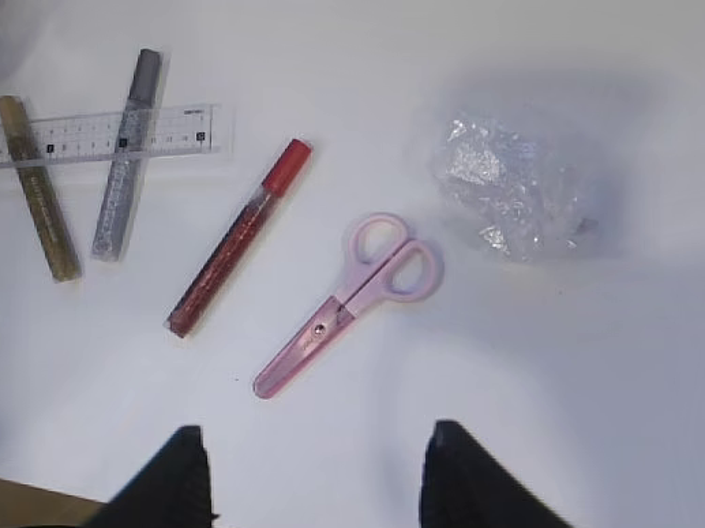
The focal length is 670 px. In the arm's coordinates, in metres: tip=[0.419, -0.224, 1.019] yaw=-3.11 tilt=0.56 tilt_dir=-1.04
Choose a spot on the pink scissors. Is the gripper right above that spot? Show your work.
Pink scissors: at (349, 304)
Going straight down, the gripper lands at: (433, 374)
Offset right in the picture ≈ -0.043 m
Offset up in the picture ≈ 0.036 m
Picture right, in the arm's axes = (cos(yaw), sin(yaw)) = (cos(-3.11), sin(-3.11)) = (-1.000, -0.032)
Picture up, in the arm's axes = (-sin(yaw), cos(yaw)) = (0.032, -1.000)
Move = offset right × picture right + offset up × picture up = -0.043 × (-1.000, -0.032) + 0.036 × (0.032, -1.000) = (0.044, -0.035) m
Goal = tip + move = (0.419, -0.224) + (0.044, -0.035) = (0.463, -0.259) m
Length of the move = √(0.044² + (-0.035)²) = 0.056 m
Lined up (within 0.02 m)? 0.056 ≥ 0.02, so no
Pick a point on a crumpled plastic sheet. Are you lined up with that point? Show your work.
Crumpled plastic sheet: at (506, 184)
Going straight down, the gripper lands at: (433, 374)
Offset right in the picture ≈ 0.039 m
Offset up in the picture ≈ 0.091 m
Picture right, in the arm's axes = (cos(yaw), sin(yaw)) = (cos(-3.11), sin(-3.11)) = (-1.000, -0.032)
Picture up, in the arm's axes = (-sin(yaw), cos(yaw)) = (0.032, -1.000)
Move = offset right × picture right + offset up × picture up = 0.039 × (-1.000, -0.032) + 0.091 × (0.032, -1.000) = (-0.036, -0.092) m
Goal = tip + move = (0.419, -0.224) + (-0.036, -0.092) = (0.383, -0.316) m
Length of the move = √((-0.036)² + (-0.092)²) = 0.099 m
Lined up (within 0.02 m)? 0.099 ≥ 0.02, so no
